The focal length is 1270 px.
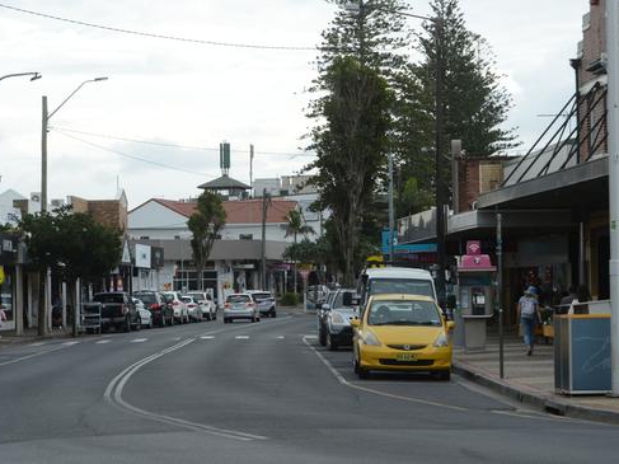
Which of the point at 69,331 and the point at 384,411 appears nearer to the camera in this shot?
the point at 384,411

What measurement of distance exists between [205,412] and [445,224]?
19334 mm

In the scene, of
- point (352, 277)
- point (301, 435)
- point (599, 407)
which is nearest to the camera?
point (301, 435)

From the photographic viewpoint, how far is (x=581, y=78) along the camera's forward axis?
35.5 m

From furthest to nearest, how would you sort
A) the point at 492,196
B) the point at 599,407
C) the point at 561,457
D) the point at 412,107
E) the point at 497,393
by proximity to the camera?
the point at 412,107
the point at 492,196
the point at 497,393
the point at 599,407
the point at 561,457

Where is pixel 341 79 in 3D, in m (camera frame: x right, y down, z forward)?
(1.27, -6.10, 50.92)

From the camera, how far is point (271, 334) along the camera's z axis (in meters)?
48.2

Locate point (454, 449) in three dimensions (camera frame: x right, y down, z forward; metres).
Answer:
(1.51, 2.27, 13.33)

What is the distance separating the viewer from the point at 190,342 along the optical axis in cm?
4148

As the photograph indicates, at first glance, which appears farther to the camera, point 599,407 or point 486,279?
point 486,279

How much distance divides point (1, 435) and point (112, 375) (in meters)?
10.8

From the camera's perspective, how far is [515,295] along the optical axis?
159 feet

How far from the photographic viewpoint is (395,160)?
2970 inches

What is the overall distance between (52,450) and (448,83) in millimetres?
63307

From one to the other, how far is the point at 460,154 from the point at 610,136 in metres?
31.9

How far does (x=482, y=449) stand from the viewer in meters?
13.3

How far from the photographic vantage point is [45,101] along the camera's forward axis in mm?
49706

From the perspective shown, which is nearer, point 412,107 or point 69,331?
point 69,331

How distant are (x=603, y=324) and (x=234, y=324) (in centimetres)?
4601

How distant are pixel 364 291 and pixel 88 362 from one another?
6.98 meters

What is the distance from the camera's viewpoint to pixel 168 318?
218 feet

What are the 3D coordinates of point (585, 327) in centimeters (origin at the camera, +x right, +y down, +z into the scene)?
(409, 141, 1895)

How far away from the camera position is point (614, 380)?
18.7 meters
